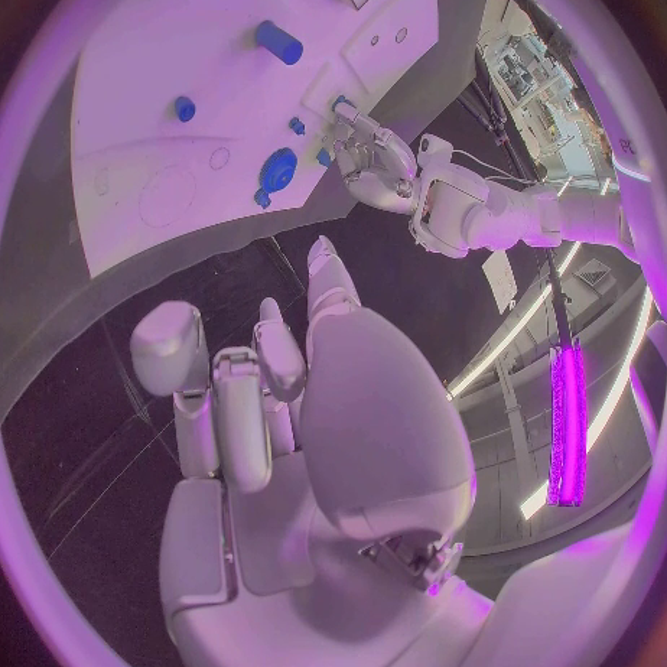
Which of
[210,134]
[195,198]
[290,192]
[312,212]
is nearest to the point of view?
[210,134]

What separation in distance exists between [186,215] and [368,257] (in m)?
0.948

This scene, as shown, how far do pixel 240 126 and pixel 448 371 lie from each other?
133.9 cm

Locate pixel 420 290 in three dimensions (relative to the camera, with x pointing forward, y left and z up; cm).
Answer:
(104.2, -49.9, 19.4)

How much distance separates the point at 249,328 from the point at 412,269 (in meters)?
0.873

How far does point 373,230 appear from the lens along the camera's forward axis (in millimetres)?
975

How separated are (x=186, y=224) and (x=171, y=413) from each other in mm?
593

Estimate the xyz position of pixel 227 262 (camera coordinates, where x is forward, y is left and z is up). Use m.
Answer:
(0.700, 0.429, 0.233)

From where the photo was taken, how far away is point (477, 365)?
199.8 centimetres

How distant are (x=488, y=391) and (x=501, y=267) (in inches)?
86.70

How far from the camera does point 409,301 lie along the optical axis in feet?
3.480

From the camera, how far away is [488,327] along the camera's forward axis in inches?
41.01

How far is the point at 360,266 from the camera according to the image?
1037 millimetres

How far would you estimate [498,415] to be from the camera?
2.232 m

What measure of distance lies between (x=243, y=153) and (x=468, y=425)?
3356 millimetres

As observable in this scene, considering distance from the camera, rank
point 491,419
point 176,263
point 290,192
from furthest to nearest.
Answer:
point 491,419
point 290,192
point 176,263

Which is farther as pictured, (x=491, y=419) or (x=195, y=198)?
(x=491, y=419)

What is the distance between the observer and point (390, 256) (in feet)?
3.335

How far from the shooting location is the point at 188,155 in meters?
0.120

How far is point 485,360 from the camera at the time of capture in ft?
6.382

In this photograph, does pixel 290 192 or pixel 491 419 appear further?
pixel 491 419

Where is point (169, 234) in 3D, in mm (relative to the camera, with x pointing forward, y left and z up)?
(170, 193, 94)
